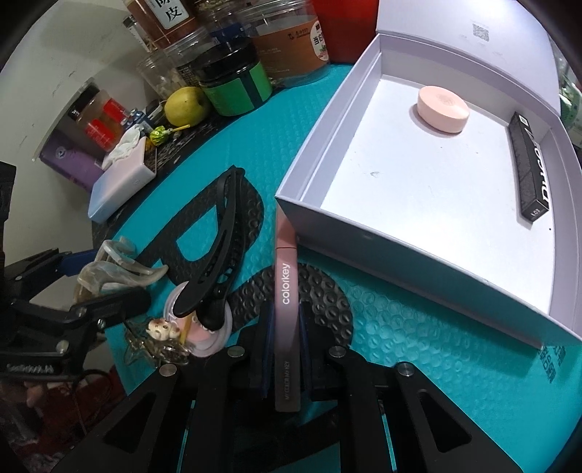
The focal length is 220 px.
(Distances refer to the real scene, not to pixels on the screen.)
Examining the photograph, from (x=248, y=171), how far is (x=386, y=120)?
0.423 ft

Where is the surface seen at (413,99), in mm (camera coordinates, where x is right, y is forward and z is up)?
(124, 157, 145)

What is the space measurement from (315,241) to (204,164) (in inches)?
5.76

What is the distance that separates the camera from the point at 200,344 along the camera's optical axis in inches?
5.34

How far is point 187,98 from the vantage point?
19.3cm

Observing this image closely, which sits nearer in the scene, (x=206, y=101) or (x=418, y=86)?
(x=418, y=86)

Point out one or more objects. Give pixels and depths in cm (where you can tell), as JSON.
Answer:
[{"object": "open white box", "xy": [418, 204], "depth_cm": 13.1}, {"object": "pink Colorkey tube", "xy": [287, 287], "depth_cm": 12.0}, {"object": "pink round compact", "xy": [442, 109], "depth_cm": 12.4}, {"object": "keychain charm", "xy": [160, 328], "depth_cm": 12.6}, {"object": "black banana clip", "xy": [222, 240], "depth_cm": 14.5}, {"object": "black stick box", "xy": [527, 167]}]

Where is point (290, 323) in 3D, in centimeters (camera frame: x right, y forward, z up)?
(0.2, 11.2, -3.9)

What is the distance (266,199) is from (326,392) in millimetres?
136

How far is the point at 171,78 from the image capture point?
218mm

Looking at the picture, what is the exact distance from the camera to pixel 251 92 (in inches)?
7.50

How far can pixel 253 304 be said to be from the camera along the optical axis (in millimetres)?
144

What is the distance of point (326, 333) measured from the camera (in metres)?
0.093

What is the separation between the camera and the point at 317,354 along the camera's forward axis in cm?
7.9

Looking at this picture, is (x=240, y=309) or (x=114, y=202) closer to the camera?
(x=240, y=309)

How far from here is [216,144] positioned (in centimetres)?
20.6

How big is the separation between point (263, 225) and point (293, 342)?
0.279 feet
